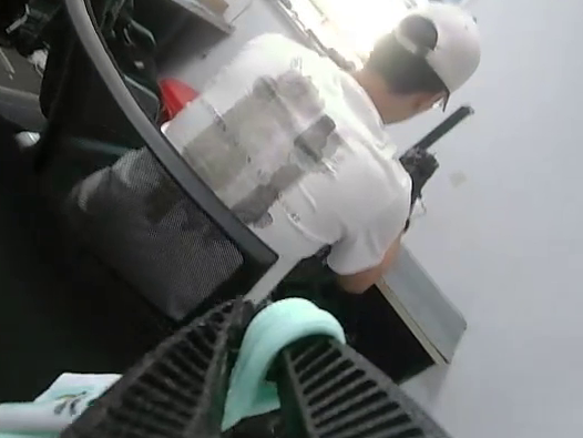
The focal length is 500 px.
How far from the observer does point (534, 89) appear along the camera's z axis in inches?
72.88

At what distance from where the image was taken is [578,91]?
179.4 centimetres

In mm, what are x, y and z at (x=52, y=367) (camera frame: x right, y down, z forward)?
(-235, 146, 497)

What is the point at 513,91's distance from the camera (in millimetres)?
1880

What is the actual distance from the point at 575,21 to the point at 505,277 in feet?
3.102

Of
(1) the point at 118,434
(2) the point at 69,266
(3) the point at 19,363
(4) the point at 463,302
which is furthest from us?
(4) the point at 463,302

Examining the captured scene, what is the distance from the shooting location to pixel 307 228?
74.5 cm

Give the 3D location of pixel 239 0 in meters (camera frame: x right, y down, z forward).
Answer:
(-0.238, -1.011, 2.346)

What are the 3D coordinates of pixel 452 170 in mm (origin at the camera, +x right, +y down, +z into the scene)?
(632, -191, 1971)

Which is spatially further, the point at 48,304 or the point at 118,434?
the point at 48,304

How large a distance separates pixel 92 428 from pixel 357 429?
45 millimetres

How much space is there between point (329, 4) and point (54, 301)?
77.42 inches

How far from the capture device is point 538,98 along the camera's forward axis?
184.7cm

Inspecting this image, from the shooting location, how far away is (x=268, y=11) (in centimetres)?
230.1

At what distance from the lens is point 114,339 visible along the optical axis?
0.579m

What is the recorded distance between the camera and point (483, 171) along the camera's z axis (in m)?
1.922

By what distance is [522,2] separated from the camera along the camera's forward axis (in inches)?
72.95

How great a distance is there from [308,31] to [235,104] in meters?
1.625

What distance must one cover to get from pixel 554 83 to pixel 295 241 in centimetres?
152.6

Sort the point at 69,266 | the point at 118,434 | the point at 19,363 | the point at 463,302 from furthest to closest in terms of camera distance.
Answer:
1. the point at 463,302
2. the point at 69,266
3. the point at 19,363
4. the point at 118,434

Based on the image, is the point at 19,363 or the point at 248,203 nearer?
the point at 19,363

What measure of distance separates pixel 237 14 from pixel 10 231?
2.023 m

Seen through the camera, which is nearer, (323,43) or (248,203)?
(248,203)
